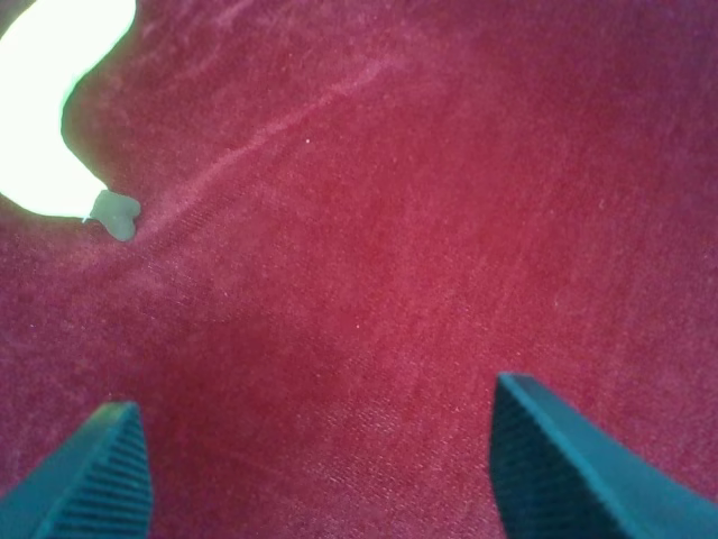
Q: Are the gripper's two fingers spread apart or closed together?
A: The two fingers are spread apart.
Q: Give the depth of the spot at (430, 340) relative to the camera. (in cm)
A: 36.0
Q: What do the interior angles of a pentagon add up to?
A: The interior angles of a pentagon add up to 540 degrees.
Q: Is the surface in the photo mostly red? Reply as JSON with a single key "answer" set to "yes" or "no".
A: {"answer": "yes"}
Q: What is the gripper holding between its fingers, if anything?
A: Nothing
